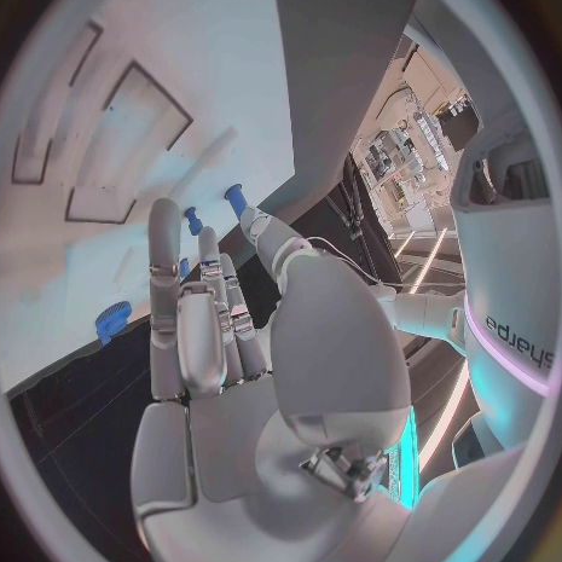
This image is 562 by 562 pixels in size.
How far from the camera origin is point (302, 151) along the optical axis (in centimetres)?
19.4

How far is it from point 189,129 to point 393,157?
359.7cm

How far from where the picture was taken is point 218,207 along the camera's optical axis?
0.563 feet

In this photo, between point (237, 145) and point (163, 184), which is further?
point (237, 145)

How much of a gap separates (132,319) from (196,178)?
11.89 inches

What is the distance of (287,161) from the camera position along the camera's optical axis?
19.2 centimetres

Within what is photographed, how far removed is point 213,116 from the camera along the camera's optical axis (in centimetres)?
7.6

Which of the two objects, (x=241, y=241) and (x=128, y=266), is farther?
(x=241, y=241)

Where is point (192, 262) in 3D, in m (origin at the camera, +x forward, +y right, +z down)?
(0.251, -0.149, -0.025)

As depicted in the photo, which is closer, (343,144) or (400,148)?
(343,144)

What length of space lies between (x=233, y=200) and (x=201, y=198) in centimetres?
3.3

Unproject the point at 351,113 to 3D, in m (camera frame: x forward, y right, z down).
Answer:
(0.166, 0.097, -0.182)

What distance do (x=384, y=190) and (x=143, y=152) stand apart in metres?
3.725

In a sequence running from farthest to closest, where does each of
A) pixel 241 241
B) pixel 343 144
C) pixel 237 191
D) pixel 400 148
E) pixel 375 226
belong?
pixel 400 148, pixel 375 226, pixel 241 241, pixel 343 144, pixel 237 191

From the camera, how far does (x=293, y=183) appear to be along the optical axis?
0.908 ft

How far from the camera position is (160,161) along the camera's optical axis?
2.83 inches

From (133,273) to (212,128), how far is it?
15.7cm

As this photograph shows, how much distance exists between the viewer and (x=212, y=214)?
175mm

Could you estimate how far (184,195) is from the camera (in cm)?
11.5

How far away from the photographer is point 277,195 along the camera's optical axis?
27.6cm

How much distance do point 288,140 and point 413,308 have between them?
43.2 centimetres

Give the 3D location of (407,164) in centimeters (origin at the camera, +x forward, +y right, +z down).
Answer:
(219.7, 236.3, -170.8)

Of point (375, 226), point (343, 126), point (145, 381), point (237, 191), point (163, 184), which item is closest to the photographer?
point (163, 184)
